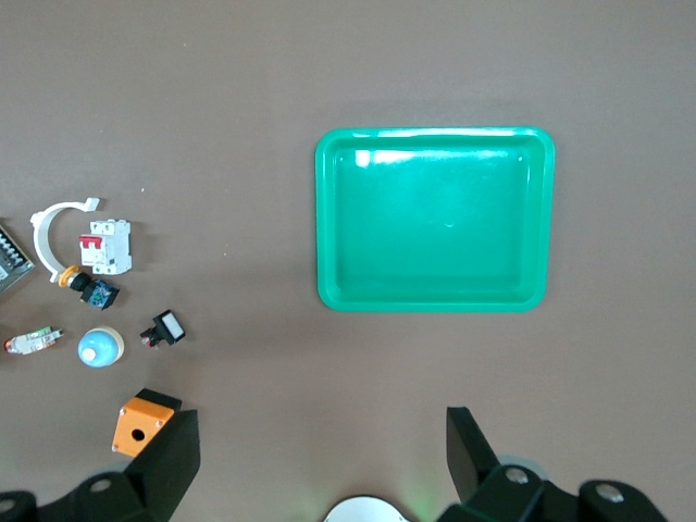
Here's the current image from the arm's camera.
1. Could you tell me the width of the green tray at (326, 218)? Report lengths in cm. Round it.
33 cm
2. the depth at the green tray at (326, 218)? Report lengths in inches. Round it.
24 in
